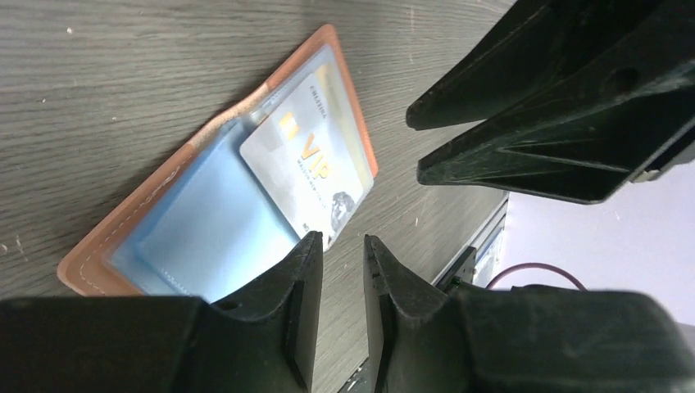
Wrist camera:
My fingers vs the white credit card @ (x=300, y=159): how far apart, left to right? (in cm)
left: 2.0 centimetres
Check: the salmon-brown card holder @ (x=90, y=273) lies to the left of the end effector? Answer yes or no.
yes
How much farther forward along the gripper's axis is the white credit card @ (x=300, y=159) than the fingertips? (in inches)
1.6 inches
